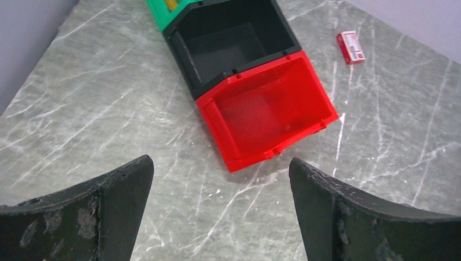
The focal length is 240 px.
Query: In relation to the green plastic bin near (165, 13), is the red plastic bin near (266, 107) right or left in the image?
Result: right
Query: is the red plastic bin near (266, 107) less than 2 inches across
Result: no
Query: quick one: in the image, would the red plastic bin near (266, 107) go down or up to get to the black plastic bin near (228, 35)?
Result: up
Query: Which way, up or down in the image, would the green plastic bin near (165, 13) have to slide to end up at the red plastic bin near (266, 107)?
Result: down
